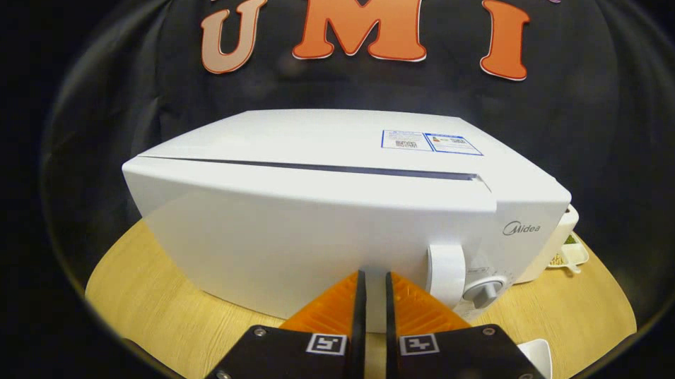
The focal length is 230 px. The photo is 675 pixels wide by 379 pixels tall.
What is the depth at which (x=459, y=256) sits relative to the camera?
4.61 inches

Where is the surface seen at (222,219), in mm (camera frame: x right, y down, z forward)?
(-85, 26, 155)

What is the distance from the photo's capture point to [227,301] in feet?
0.94

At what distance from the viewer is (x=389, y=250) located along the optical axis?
0.443ft

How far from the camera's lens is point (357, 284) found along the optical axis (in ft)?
0.42

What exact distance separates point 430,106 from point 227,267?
589mm

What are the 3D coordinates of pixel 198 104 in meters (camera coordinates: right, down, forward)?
(-0.537, -0.344, 0.696)

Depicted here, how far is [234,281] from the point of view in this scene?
8.44 inches

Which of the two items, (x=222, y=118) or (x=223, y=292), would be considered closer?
(x=223, y=292)

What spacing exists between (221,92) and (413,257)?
80.0 cm

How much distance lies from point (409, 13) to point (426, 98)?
10.99 inches

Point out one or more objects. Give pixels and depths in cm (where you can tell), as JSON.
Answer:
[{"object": "round wooden table", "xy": [150, 298]}, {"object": "round knob", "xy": [483, 291], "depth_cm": 14.7}, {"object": "white microwave", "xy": [312, 227], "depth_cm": 13.7}, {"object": "white vertical handle", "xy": [447, 273], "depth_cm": 11.3}]

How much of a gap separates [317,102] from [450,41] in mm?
409

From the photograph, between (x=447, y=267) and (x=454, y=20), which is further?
(x=454, y=20)

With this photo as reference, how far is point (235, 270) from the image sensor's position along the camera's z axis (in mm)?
198

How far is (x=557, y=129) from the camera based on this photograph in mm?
437

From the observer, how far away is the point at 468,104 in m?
0.50

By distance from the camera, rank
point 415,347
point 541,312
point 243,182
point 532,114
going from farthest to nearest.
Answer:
point 532,114
point 541,312
point 243,182
point 415,347
